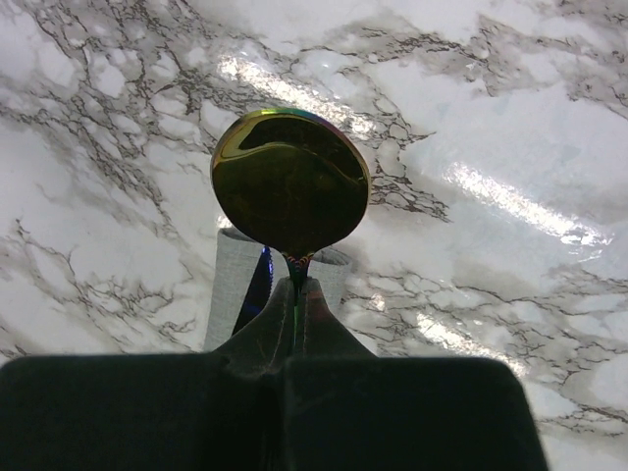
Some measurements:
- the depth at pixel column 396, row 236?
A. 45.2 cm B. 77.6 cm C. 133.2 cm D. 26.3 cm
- D. 26.3 cm
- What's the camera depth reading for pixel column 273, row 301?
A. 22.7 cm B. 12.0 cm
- B. 12.0 cm
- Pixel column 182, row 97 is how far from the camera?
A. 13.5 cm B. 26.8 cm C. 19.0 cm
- B. 26.8 cm
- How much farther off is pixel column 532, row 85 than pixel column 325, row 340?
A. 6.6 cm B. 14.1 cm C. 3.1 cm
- B. 14.1 cm
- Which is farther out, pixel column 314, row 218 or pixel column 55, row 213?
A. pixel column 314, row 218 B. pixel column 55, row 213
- B. pixel column 55, row 213
